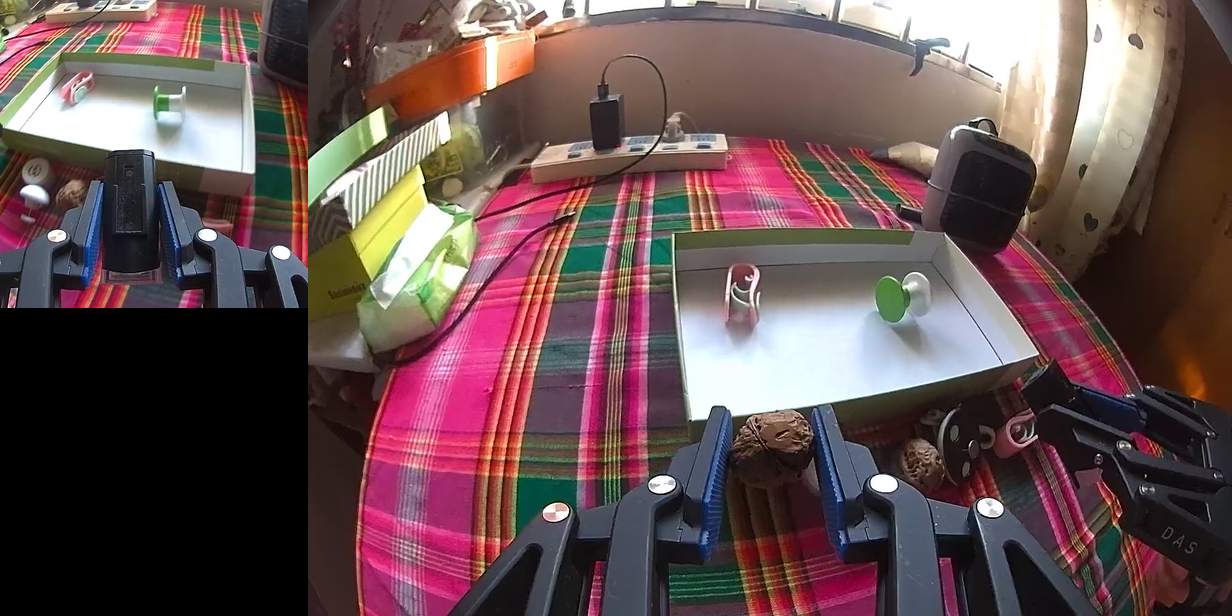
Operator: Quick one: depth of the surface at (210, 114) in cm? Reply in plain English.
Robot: It's roughly 25.2 centimeters from the lens.
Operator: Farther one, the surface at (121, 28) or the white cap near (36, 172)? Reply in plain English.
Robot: The surface at (121, 28) is further.
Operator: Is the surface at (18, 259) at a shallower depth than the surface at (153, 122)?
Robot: Yes
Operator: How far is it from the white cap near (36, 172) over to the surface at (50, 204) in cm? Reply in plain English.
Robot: Around 3.0 centimeters.
